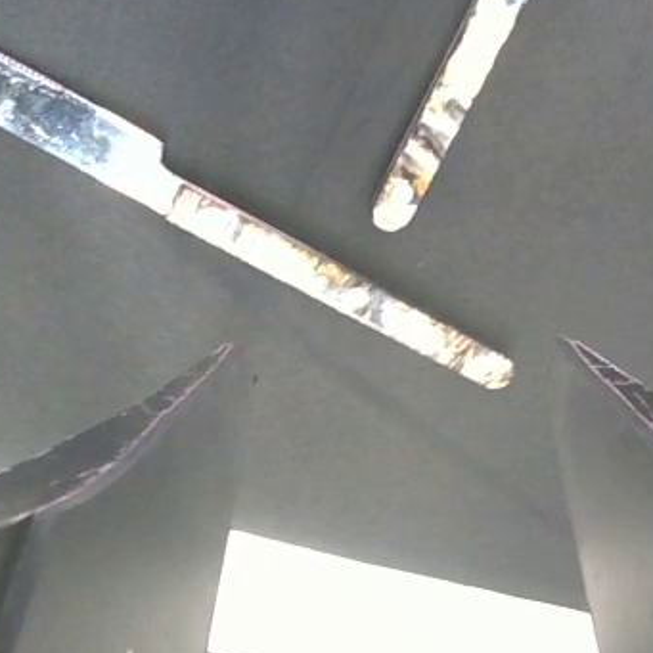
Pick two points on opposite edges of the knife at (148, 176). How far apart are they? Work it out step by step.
Real size ≈ 1.6 cm
Endpoints: (136, 200), (162, 151)
Size in the image = sqrt((162 - 136)^2 + (200 - 151)^2) = 55 px
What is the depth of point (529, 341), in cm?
23.7
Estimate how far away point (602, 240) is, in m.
0.23
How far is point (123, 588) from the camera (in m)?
0.09
